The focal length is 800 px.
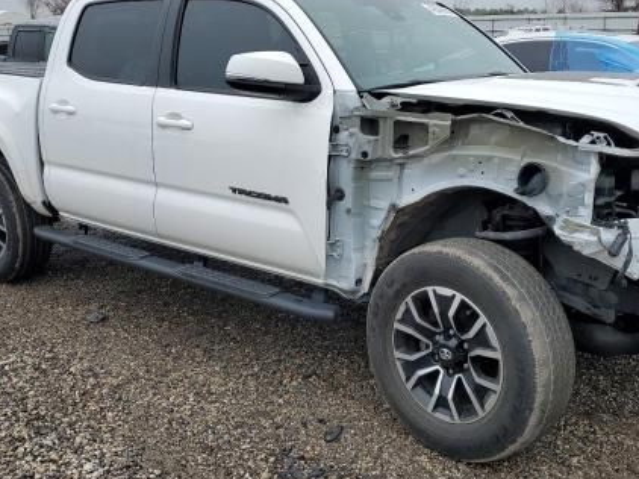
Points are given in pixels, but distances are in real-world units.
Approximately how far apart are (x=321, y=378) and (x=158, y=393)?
802 millimetres

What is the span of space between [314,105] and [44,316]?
2.46 m

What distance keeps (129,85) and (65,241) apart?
112 cm

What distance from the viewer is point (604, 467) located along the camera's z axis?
3.24m

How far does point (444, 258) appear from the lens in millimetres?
3126

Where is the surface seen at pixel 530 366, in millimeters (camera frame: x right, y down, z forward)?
(763, 456, 2905)

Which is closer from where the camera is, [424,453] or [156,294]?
[424,453]

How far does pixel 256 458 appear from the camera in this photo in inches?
130

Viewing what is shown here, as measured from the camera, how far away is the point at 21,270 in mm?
5325

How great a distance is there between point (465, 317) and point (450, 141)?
2.30 ft

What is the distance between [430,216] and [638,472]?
1.33 m

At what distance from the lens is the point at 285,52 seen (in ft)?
11.7

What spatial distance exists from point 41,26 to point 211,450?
5.88m

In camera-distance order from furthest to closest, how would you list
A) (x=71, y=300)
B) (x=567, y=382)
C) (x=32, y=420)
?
(x=71, y=300)
(x=32, y=420)
(x=567, y=382)

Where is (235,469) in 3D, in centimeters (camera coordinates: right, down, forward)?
(-33, 91, 324)

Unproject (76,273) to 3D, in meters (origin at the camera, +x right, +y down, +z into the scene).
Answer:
(-1.73, 0.24, 5.73)

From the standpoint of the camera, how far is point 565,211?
290 centimetres

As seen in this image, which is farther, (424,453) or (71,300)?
(71,300)

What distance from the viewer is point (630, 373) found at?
4.04 metres

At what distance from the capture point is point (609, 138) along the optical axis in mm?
2812

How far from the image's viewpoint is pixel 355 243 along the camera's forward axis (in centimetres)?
350

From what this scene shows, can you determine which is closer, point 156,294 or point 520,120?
point 520,120

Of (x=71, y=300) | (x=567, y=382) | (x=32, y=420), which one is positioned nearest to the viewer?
(x=567, y=382)
